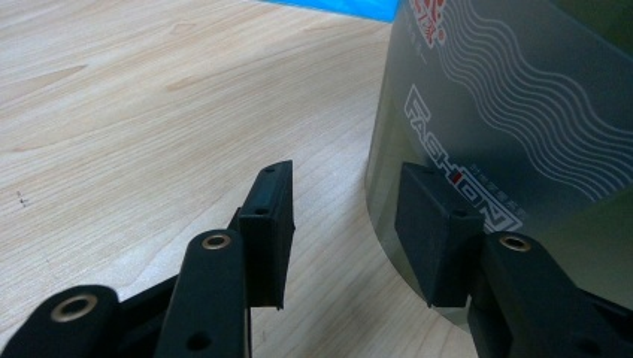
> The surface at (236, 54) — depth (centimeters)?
~23.9 cm
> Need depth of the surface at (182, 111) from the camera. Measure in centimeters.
~20.6 cm
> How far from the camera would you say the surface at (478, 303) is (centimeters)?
~7.2 cm
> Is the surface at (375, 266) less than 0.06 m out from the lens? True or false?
False
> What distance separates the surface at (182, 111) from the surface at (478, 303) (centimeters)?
~19.4 cm
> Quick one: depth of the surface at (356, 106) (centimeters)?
~21.9 cm
